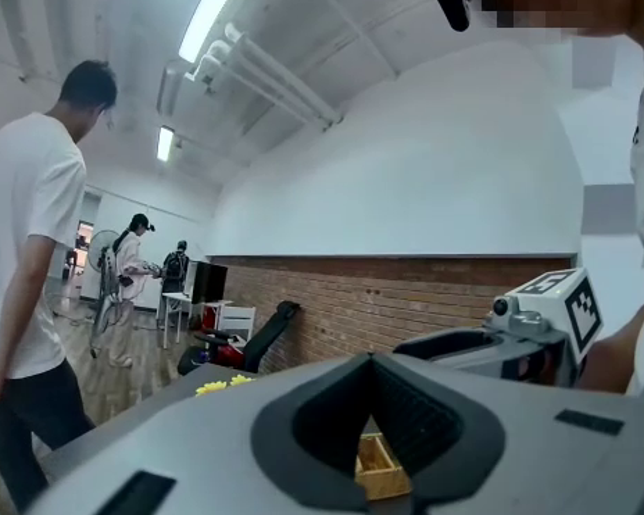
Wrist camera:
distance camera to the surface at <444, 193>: 0.959 m
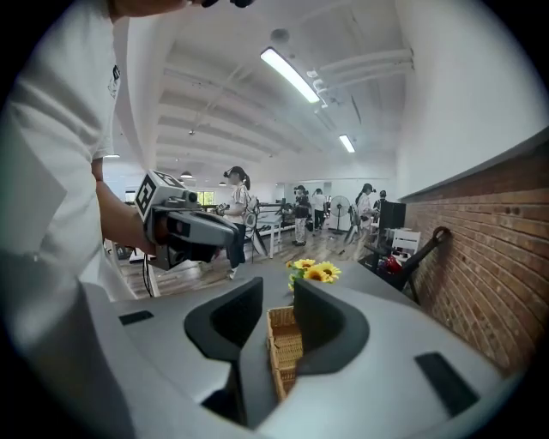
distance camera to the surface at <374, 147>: 3.631 m
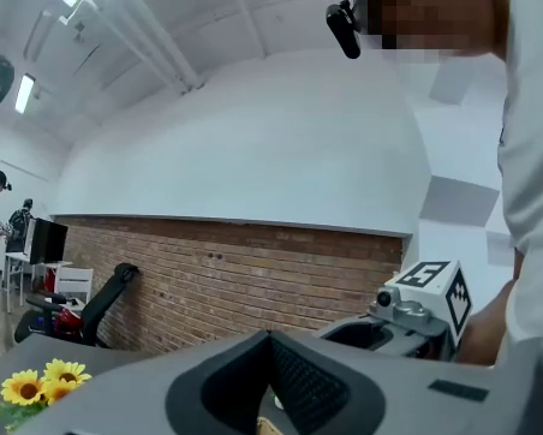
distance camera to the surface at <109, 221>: 1.600 m
